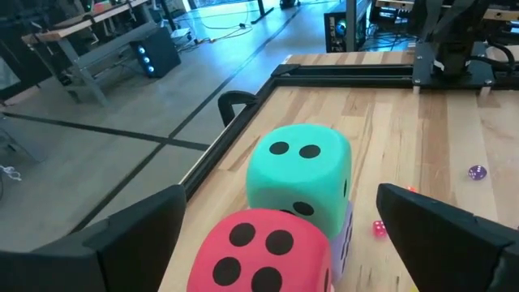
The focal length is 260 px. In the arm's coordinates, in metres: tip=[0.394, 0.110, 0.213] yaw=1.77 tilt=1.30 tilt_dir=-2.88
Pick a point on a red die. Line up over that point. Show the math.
Red die: at (265, 251)
Spot straight below the gripper: (305, 272)
Error right in the image ≈ -0.022 m
Error up in the image ≈ 0.015 m
Image right, in the arm's axes = (cos(yaw), sin(yaw)) = (cos(1.77), sin(1.77)) = (-0.198, 0.980)
Image up, in the arm's axes = (-sin(yaw), cos(yaw)) = (-0.980, -0.198)
Move = error right * image right + error up * image up = -0.022 * (-0.198, 0.980) + 0.015 * (-0.980, -0.198) = (-0.010, -0.025) m
New position = tip + move = (0.394, 0.110) + (-0.010, -0.025) = (0.384, 0.085) m
Length of the move = sqrt((-0.010)^2 + (-0.025)^2) = 0.027 m
Lined up before the move (within 0.02 m)? 0.027 >= 0.02, so no
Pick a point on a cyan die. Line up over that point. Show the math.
Cyan die: at (300, 166)
Spot straight below the gripper: (305, 272)
Error right in the image ≈ 0.008 m
Error up in the image ≈ 0.081 m
Image right, in the arm's axes = (cos(yaw), sin(yaw)) = (cos(1.77), sin(1.77)) = (-0.198, 0.980)
Image up, in the arm's axes = (-sin(yaw), cos(yaw)) = (-0.980, -0.198)
Move = error right * image right + error up * image up = 0.008 * (-0.198, 0.980) + 0.081 * (-0.980, -0.198) = (-0.081, -0.008) m
New position = tip + move = (0.394, 0.110) + (-0.081, -0.008) = (0.313, 0.102) m
Length of the move = sqrt((-0.081)^2 + (-0.008)^2) = 0.081 m
Lined up before the move (within 0.02 m)? 0.081 >= 0.02, so no
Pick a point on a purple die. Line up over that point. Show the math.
Purple die: at (339, 242)
Spot straight below the gripper: (305, 272)
Error right in the image ≈ 0.030 m
Error up in the image ≈ 0.068 m
Image right, in the arm's axes = (cos(yaw), sin(yaw)) = (cos(1.77), sin(1.77)) = (-0.198, 0.980)
Image up, in the arm's axes = (-sin(yaw), cos(yaw)) = (-0.980, -0.198)
Move = error right * image right + error up * image up = 0.030 * (-0.198, 0.980) + 0.068 * (-0.980, -0.198) = (-0.073, 0.016) m
New position = tip + move = (0.394, 0.110) + (-0.073, 0.016) = (0.321, 0.126) m
Length of the move = sqrt((-0.073)^2 + 0.016^2) = 0.075 m
Lined up before the move (within 0.02 m)? 0.075 >= 0.02, so no
